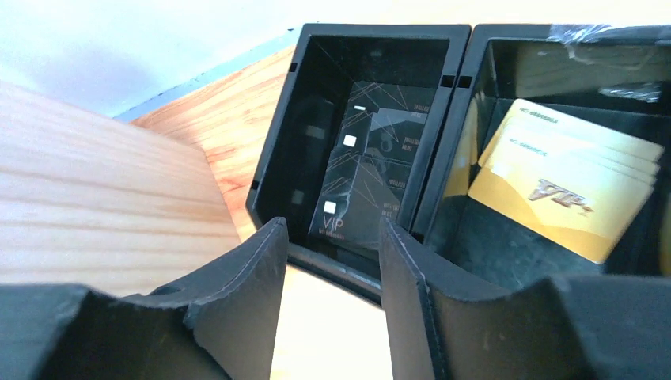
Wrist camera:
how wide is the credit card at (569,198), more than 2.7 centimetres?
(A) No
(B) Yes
(B) Yes

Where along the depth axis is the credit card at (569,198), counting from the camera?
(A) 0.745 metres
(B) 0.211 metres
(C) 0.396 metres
(B) 0.211 metres

